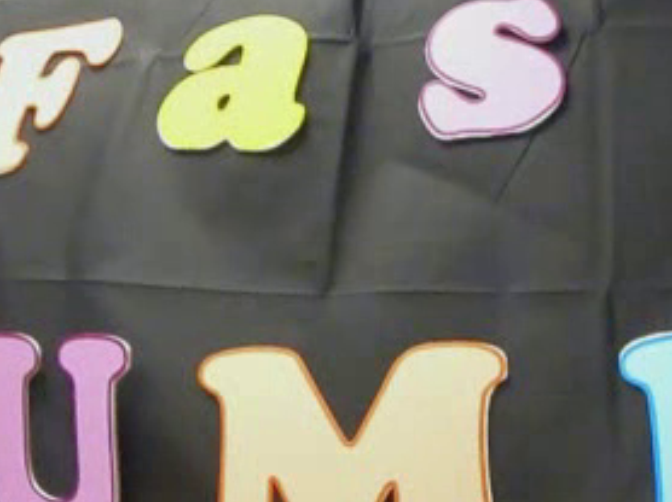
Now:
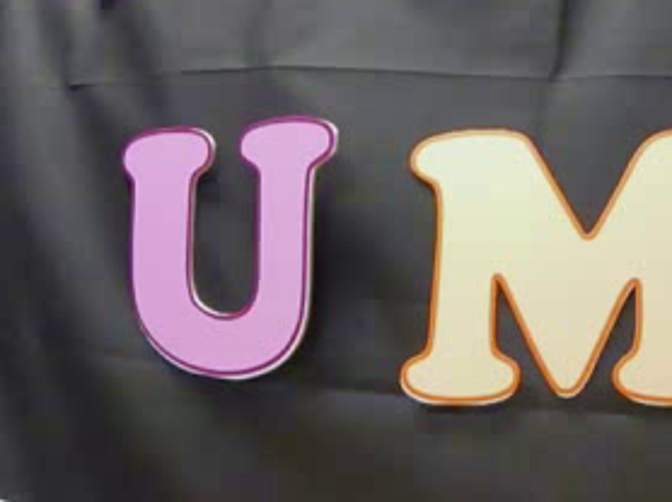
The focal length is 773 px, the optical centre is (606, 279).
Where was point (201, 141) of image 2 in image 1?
[30, 347]
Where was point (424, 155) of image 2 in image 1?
[210, 370]
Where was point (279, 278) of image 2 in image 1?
[94, 474]
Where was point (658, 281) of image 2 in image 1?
[413, 483]
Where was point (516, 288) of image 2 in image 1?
[289, 489]
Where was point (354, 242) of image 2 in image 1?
[154, 445]
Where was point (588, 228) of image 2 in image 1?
[350, 436]
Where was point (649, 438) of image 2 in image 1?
out of view
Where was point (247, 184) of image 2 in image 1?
[66, 390]
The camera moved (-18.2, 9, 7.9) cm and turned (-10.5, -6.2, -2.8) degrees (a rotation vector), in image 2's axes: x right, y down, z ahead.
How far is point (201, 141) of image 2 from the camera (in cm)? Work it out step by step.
Match in image 1: (30, 347)
Lens distortion: too large to triangulate
Estimated depth ≈ 79.2 cm
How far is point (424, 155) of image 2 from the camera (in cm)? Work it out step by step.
Match in image 1: (210, 370)
Lens distortion: too large to triangulate
Estimated depth ≈ 78.8 cm
